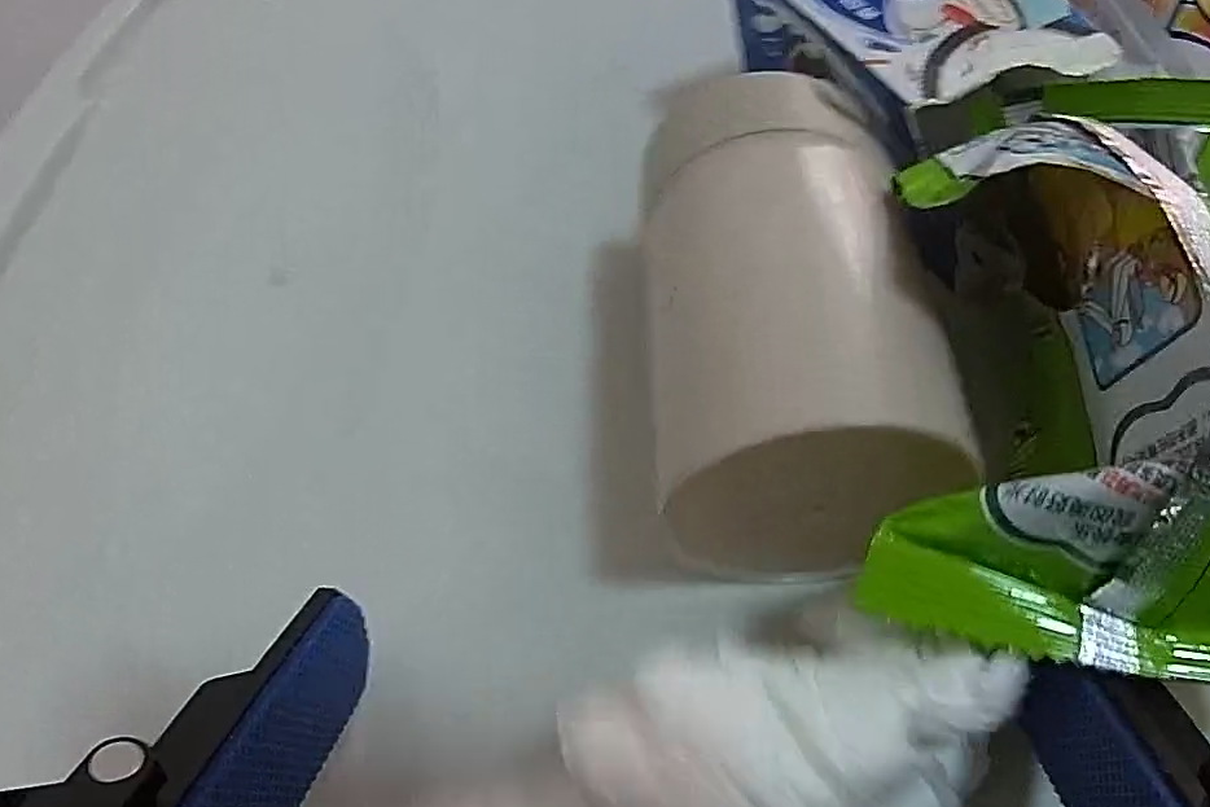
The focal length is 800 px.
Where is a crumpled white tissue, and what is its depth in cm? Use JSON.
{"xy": [810, 759], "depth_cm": 8.2}
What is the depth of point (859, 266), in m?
0.110
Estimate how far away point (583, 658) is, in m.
0.118
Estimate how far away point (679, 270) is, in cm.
12.2
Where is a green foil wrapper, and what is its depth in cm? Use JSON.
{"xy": [1134, 474], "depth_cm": 8.4}
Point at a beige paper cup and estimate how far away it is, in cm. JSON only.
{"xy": [784, 345], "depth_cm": 10.4}
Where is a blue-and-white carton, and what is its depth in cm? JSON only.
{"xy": [888, 21], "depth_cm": 14.4}
